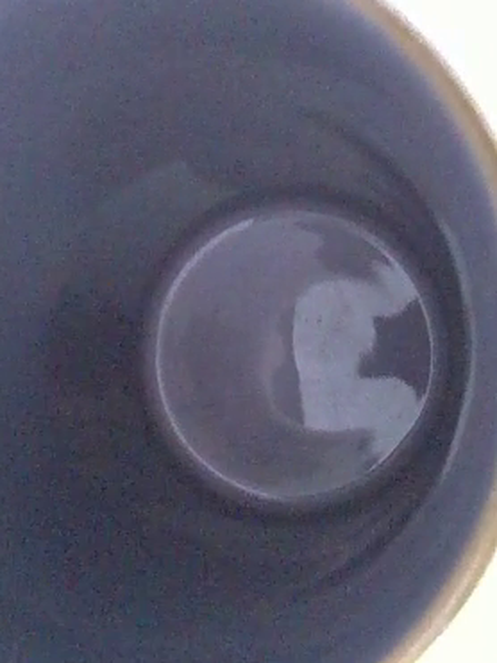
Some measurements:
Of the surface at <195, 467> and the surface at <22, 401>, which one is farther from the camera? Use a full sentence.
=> In terms of distance to the camera, between the surface at <22, 401> and the surface at <195, 467> the larger belongs to the surface at <195, 467>.
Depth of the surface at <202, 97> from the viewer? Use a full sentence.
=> Looking through the camera, the surface at <202, 97> is about 0.095 metres away.
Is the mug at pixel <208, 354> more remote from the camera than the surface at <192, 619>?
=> yep
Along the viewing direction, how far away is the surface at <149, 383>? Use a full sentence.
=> The surface at <149, 383> sits 0.145 metres from the camera.
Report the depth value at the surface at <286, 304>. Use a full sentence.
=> The surface at <286, 304> sits 0.143 metres from the camera.
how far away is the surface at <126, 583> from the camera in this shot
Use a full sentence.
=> The surface at <126, 583> is at a depth of 0.099 metres.
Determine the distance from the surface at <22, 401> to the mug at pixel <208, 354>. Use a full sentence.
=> As the crow flies, the surface at <22, 401> to the mug at pixel <208, 354> is 0.046 metres.
